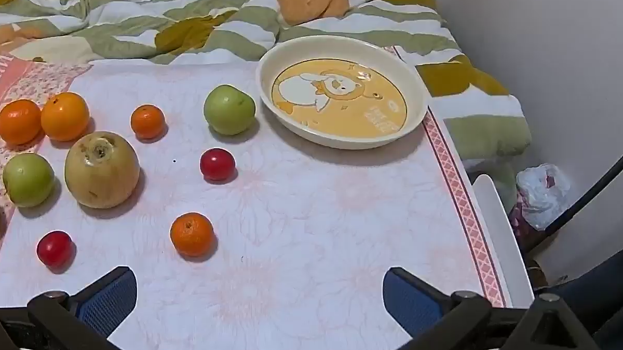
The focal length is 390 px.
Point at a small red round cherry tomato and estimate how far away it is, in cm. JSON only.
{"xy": [218, 165], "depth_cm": 36.3}
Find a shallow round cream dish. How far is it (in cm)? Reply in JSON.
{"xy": [342, 93], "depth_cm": 45.5}
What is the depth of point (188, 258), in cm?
32.3
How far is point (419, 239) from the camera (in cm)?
33.3
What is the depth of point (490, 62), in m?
0.959
